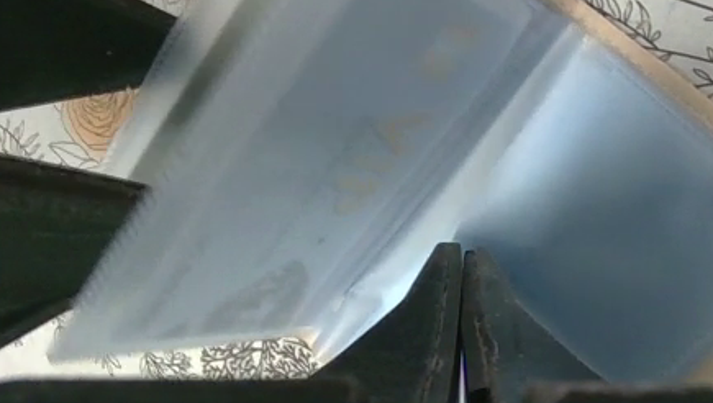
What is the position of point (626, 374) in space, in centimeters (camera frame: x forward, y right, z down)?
(13.6, 5.4, 3.5)

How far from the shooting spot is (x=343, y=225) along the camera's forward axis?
153 millimetres

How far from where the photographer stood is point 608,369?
138 mm

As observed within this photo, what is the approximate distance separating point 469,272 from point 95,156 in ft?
0.473

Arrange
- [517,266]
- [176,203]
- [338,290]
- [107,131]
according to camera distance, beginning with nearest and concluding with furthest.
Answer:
[176,203], [517,266], [338,290], [107,131]

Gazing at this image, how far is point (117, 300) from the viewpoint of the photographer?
0.446 ft

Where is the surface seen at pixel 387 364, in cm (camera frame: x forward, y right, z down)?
(8.5, 0.4, 1.9)

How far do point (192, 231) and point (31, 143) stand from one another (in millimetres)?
138

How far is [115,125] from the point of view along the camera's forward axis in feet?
0.731

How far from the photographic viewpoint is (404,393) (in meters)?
0.075

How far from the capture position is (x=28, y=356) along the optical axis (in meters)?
0.251

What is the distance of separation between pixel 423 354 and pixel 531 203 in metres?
0.067

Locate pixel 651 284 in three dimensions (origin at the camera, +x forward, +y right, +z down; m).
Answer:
(0.133, 0.058, 0.016)

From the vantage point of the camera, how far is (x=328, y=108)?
0.130 metres

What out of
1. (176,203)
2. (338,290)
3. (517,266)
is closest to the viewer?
(176,203)

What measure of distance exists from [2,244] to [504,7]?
0.313 feet

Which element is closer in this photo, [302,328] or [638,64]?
[638,64]

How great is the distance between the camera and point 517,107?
14.7 cm

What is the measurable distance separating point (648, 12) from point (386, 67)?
2.12 inches

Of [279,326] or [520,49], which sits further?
[279,326]

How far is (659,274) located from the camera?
0.431ft

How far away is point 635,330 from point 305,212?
0.228ft

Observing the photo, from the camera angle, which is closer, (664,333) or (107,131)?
(664,333)
